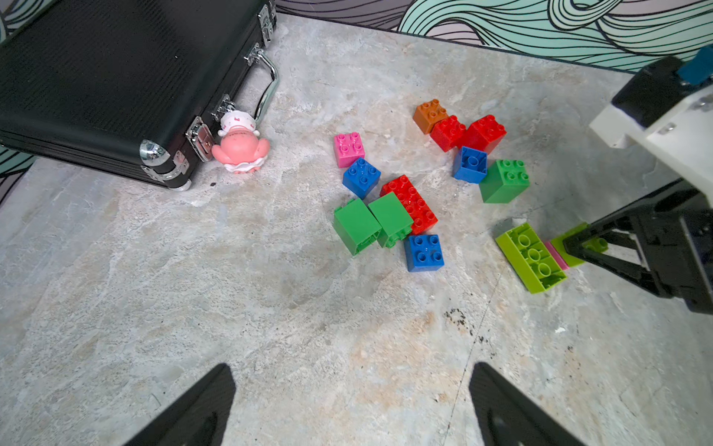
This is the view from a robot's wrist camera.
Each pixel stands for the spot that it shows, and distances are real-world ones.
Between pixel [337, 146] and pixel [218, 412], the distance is twenty-six centimetres.
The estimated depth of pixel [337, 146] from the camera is thirty centimetres.
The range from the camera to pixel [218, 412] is eight centimetres.
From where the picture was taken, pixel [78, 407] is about twenty centimetres away.
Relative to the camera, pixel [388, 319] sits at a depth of twenty-four centimetres.
